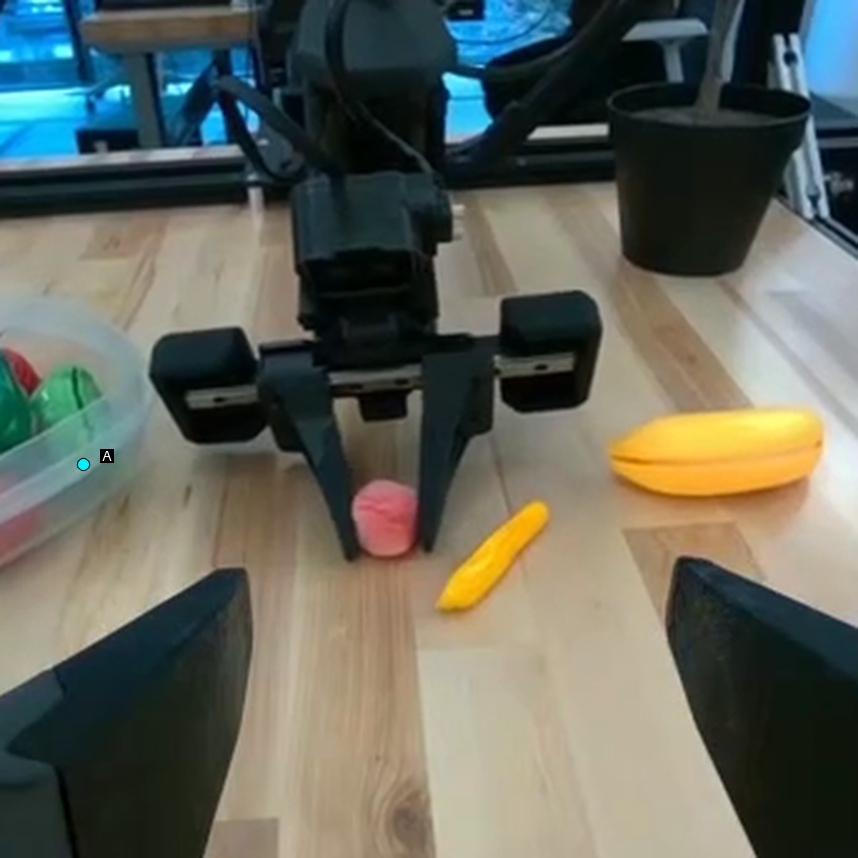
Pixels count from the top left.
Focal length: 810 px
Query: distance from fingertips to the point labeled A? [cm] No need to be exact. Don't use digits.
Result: twenty-four centimetres
